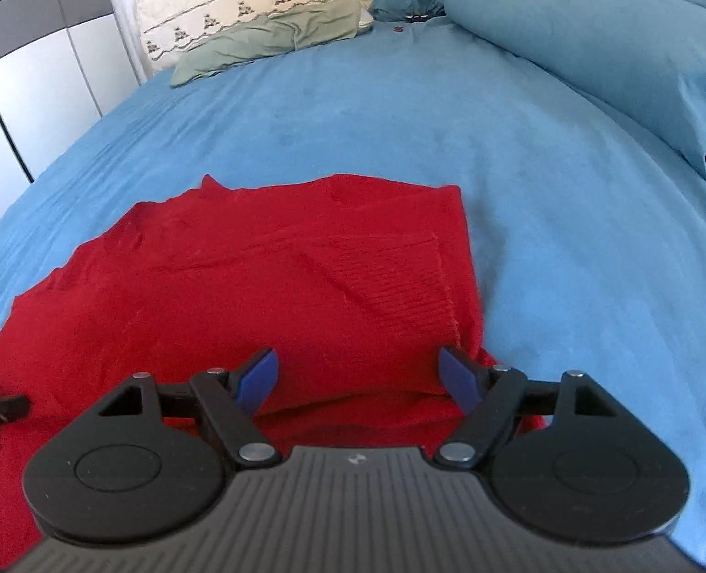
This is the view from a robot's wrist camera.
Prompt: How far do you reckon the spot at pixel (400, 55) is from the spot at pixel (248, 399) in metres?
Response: 0.739 meters

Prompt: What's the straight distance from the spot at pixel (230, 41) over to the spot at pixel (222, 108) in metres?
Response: 0.477 meters

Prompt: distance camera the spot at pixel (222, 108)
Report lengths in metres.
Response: 0.524 meters

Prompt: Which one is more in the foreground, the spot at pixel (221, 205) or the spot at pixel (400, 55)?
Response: The spot at pixel (221, 205)

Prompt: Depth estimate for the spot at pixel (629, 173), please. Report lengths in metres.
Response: 0.234 meters

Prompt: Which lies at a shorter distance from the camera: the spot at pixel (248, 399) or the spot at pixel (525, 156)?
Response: The spot at pixel (248, 399)

